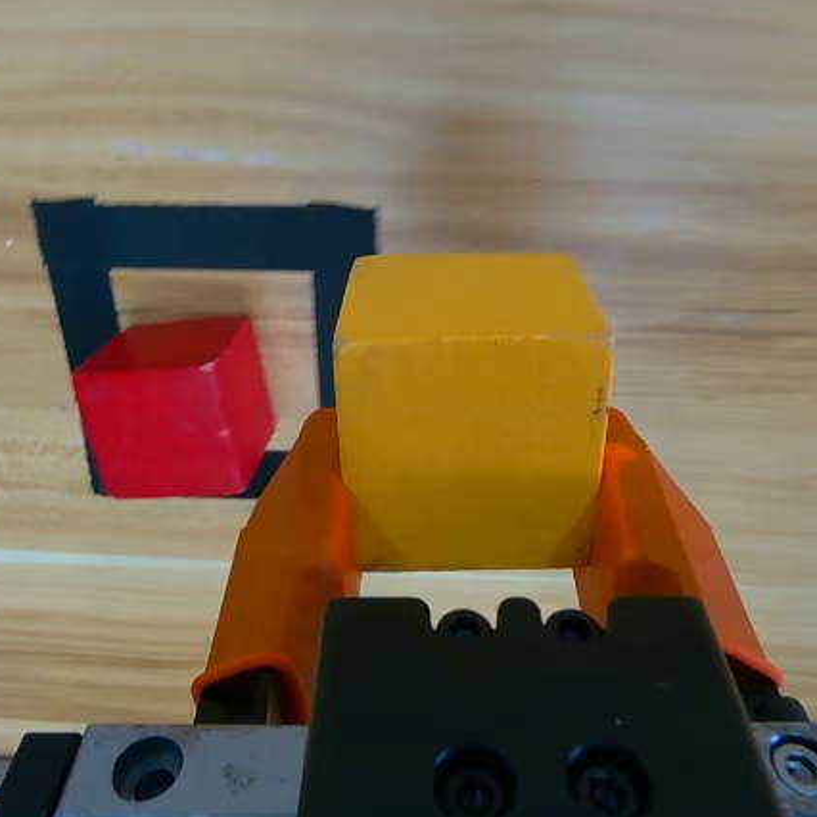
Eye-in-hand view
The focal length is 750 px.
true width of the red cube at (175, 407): 54 mm
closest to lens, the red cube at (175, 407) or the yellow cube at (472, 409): the yellow cube
